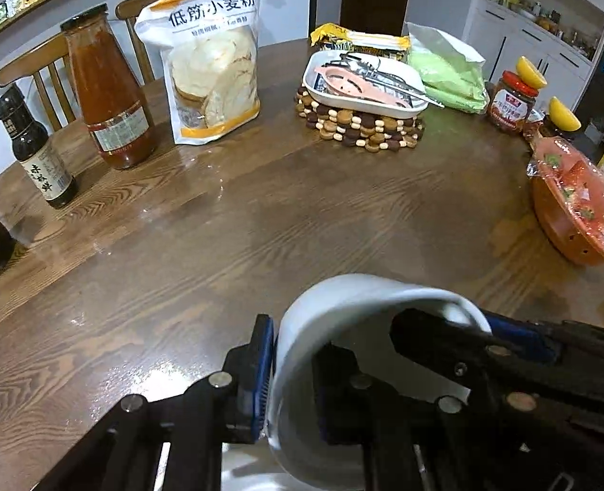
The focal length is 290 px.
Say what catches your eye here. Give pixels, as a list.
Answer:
- white bowl [373, 315]

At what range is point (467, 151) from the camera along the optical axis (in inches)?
12.36

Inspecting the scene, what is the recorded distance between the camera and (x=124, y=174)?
272 mm

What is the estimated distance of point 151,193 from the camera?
25.6 cm

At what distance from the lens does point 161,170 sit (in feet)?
0.897

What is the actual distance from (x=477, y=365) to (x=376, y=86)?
316 millimetres

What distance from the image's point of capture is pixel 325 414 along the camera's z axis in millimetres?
68

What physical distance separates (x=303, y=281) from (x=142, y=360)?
132mm

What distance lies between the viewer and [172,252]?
0.221 m

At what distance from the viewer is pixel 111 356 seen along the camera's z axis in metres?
0.171

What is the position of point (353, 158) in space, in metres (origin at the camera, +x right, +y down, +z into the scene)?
(0.053, -0.089, 0.289)

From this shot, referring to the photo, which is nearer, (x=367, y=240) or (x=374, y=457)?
(x=374, y=457)

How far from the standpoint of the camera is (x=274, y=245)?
0.228 m

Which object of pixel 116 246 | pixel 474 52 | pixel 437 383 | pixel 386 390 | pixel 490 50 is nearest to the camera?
pixel 386 390

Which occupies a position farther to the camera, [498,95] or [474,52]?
[498,95]

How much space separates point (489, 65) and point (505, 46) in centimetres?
25.7

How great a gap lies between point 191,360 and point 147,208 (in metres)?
0.149

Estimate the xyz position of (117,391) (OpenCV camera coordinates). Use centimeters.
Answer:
(-13.0, 10.2, 15.7)
